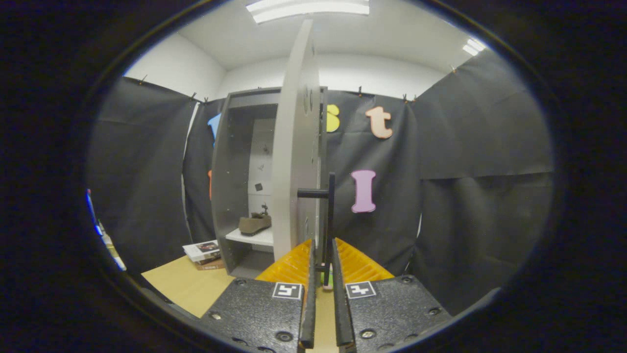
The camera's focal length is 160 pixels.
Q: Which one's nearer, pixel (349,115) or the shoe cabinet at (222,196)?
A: The shoe cabinet at (222,196).
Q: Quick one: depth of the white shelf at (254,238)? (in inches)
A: 21.5 in.
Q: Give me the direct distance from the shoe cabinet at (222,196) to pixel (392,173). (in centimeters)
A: 100.1 cm.
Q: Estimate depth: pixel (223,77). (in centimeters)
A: 163.1 cm.
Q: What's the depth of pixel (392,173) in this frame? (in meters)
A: 1.013 m.
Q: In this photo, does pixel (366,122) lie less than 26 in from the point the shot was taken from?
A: No.
